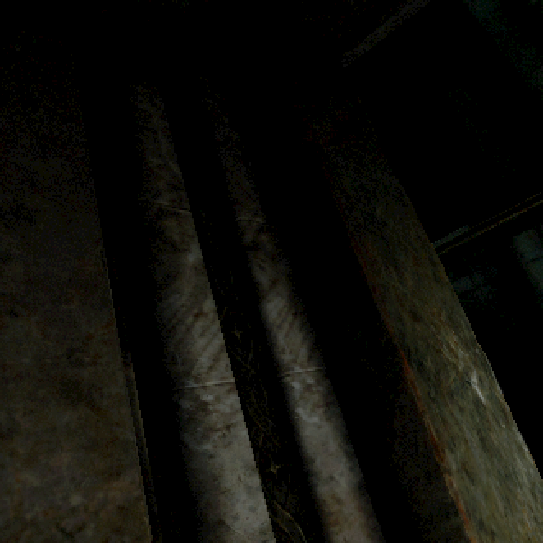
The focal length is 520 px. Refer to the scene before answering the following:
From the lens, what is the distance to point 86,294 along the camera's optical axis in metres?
0.97

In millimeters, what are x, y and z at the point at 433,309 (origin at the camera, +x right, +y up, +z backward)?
(540, -113, -1813)

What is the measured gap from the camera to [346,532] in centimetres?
141

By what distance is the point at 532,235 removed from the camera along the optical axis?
25.0 ft

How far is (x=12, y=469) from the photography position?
2.53ft

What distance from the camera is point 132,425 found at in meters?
1.01

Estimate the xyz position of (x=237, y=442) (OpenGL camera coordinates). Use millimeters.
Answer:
(-82, -377, -1268)

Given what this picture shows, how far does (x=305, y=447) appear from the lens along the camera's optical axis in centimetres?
145

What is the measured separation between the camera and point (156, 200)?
1399 mm

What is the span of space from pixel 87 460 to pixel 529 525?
1.33 metres

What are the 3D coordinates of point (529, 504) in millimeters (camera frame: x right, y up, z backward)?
(751, -664, -1685)

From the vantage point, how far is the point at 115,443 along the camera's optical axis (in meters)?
0.90

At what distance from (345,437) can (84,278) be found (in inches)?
36.1

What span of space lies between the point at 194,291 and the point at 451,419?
0.81 meters

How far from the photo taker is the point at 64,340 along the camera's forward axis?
2.96ft

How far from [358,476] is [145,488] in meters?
0.67
